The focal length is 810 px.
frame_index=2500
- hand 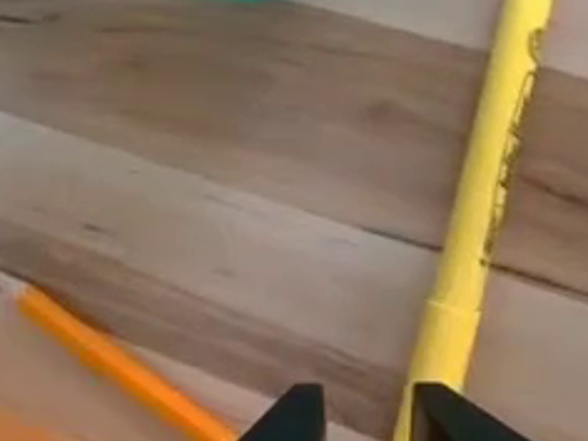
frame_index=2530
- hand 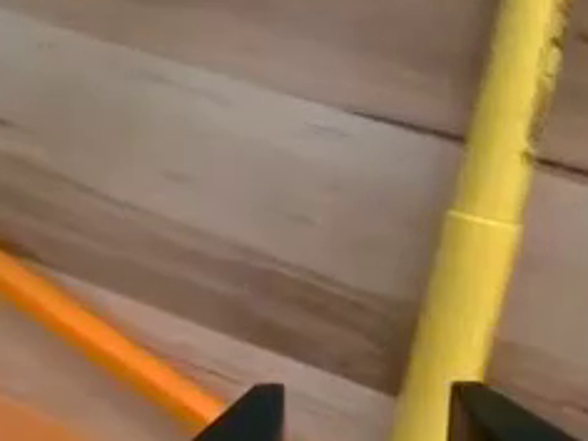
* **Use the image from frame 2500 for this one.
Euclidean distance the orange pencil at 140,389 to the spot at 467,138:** 9.5 centimetres
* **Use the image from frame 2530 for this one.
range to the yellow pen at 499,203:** 12.5 centimetres
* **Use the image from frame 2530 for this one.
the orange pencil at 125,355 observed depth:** 14.7 centimetres
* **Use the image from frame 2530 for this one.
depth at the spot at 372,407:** 14.1 centimetres
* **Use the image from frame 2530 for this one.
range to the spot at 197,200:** 14.5 centimetres
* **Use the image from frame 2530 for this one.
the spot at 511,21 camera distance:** 11.8 centimetres
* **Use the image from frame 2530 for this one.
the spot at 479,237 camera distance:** 12.6 centimetres
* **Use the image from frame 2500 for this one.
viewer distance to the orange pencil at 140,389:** 19.0 centimetres
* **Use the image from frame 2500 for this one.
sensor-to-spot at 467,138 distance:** 17.4 centimetres
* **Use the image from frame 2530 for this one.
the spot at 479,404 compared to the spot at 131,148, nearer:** The spot at 479,404
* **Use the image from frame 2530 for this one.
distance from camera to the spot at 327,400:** 14.3 centimetres
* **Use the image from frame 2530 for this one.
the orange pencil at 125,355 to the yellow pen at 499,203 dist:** 7.2 centimetres
